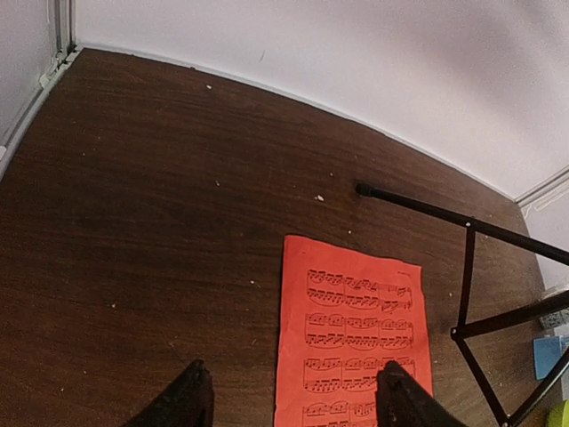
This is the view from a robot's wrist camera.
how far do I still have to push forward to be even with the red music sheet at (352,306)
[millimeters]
190
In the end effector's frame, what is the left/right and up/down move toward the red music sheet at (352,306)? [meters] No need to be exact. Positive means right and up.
(0.06, -0.13)
